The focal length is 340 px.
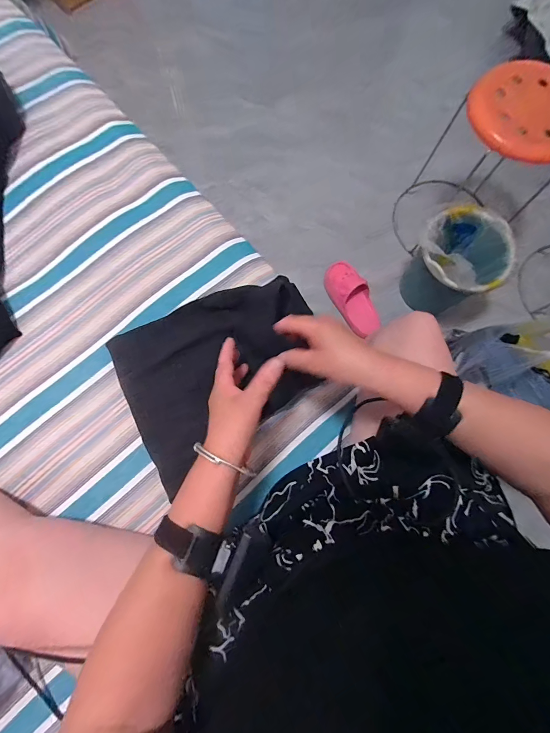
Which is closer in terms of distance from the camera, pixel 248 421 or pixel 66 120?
pixel 248 421

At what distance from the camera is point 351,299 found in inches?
41.86

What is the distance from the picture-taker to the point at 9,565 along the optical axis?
0.384 metres

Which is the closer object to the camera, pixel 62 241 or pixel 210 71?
pixel 62 241

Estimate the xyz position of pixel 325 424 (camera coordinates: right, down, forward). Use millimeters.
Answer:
(77, 89, 512)

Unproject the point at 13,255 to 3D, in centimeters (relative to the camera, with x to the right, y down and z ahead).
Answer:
(-44.9, -19.0, 57.5)

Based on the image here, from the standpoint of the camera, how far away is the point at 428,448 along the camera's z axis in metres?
0.408

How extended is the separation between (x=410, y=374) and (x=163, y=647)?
1.048ft

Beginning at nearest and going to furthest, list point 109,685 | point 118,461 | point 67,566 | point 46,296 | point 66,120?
point 109,685 → point 67,566 → point 118,461 → point 46,296 → point 66,120

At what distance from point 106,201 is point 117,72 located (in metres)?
1.580

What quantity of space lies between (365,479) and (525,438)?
0.618ft

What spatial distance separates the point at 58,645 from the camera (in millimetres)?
365

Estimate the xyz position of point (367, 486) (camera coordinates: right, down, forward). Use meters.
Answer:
(0.119, 0.154, 0.428)

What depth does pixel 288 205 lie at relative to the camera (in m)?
1.285

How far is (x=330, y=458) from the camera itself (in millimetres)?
468

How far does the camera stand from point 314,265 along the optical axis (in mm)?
1336

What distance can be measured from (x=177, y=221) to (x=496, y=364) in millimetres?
727

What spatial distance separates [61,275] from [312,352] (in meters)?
0.475

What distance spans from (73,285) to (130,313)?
0.362ft

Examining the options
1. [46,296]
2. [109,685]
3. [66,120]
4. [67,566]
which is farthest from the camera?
[66,120]

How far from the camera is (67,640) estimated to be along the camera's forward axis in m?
0.371

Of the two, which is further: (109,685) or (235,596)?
(235,596)

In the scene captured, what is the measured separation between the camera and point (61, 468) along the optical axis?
0.513 meters
